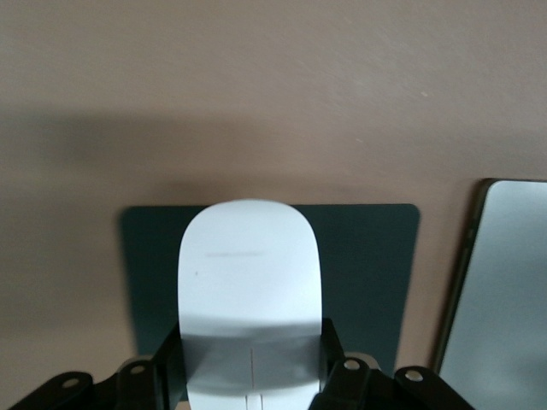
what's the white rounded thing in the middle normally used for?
It's used to move the cursor and click on a computer.
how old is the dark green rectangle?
Can't tell from the photo.
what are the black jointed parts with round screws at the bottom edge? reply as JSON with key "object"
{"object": "gripper fingers"}
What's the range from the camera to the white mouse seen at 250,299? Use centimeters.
13.8
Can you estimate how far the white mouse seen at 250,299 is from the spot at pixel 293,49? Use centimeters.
14.2
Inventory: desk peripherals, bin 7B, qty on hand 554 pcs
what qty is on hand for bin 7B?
554 pcs
